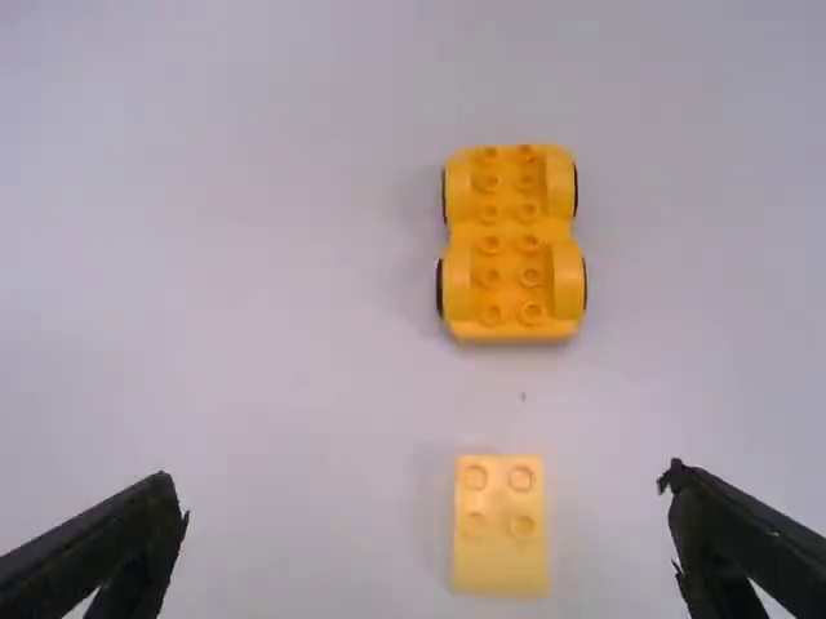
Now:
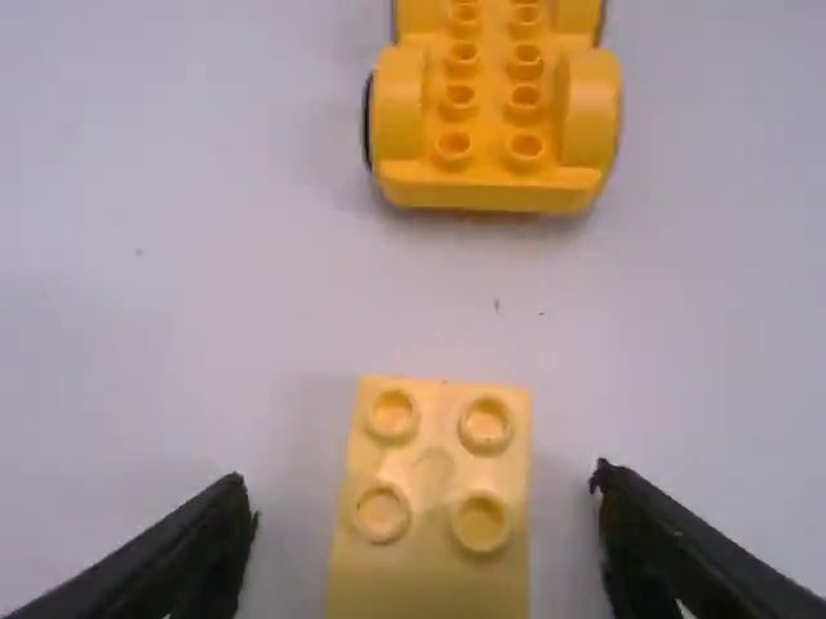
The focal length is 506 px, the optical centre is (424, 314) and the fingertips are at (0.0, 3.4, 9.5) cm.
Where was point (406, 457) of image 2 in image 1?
[483, 496]
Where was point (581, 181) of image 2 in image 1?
[566, 329]
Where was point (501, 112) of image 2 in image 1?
[516, 285]
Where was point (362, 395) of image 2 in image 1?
[459, 466]
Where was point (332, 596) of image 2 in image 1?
[457, 564]
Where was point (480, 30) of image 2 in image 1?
[500, 221]
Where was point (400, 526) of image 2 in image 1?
[485, 530]
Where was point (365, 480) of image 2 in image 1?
[466, 509]
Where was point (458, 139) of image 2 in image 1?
[493, 309]
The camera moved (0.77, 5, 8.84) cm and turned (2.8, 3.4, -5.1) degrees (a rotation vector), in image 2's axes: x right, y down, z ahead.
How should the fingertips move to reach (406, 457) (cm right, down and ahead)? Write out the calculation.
Match in image 1: (483, 496)
Lens distortion: small
Corrected for the turn = (483, 496) rotated by (-2.8, -3.4, 5.1) degrees = (436, 527)
Parallax in y = 527 - 457 = 70 px
Pixels from centre = 527 - 314 = 213 px
Depth = (focal length · move down - pixels from centre · move ahead) / parallax = (506 · 5 - 213 · 8.84) / 70 = (2530 - 1882.92) / 70 = 647.08 / 70 = 9.2 cm
Right of the camera = (x - centre x) · depth / focal length = (406 - 424) · 9.2 / 506 = -0.3 cm
Down from the camera = (y - centre y) · depth / focal length = (457 - 314) · 9.2 / 506 = 2.6 cm
From the fingertips = (right, down, depth) - fingertips = (-0.3, 2.6, 9.2) - (0.0, 3.4, 9.5) = (-0.3, -0.8, -0.3) cm
Is that point where the fingertips would close? yes
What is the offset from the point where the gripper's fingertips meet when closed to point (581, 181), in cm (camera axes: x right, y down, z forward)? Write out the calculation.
Match in image 1: (566, 329)
Lens distortion: small
Corrected for the turn = (566, 329) rotated by (-2.8, -3.4, 5.1) degrees = (532, 364)
Parallax in y = 364 - 181 = 183 px
Pixels from centre = 364 - 314 = 50 px
Depth = (focal length · move down - pixels from centre · move ahead) / parallax = (506 · 5 - 50 · 8.84) / 183 = (2530 - 442) / 183 = 2088 / 183 = 11.4 cm
Right of the camera = (x - centre x) · depth / focal length = (581 - 424) · 11.4 / 506 = 3.5 cm
Down from the camera = (y - centre y) · depth / focal length = (181 - 314) · 11.4 / 506 = -3.0 cm
From the fingertips = (right, down, depth) - fingertips = (3.5, -3.0, 11.4) - (0.0, 3.4, 9.5) = (3.5, -6.4, 1.9) cm
Is that point where the fingertips would close? no
